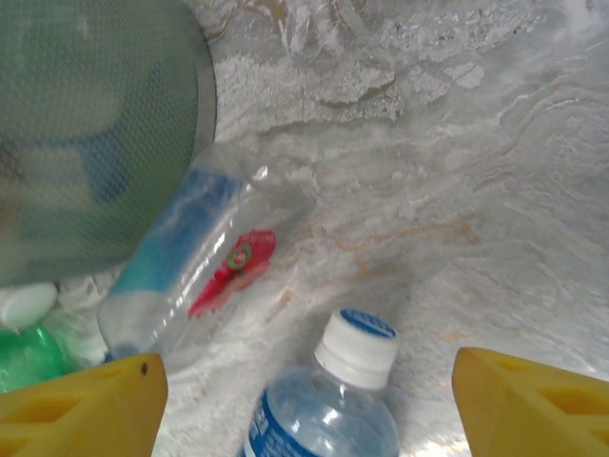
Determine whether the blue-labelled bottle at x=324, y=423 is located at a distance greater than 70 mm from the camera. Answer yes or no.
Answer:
yes
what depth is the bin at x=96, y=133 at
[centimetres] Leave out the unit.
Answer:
15.8
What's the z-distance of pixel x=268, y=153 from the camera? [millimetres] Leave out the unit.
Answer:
211
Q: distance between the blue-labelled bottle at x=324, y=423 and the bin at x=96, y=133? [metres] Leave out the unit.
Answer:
0.150
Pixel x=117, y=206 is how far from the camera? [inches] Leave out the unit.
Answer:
7.1
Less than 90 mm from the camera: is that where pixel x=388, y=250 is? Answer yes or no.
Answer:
no
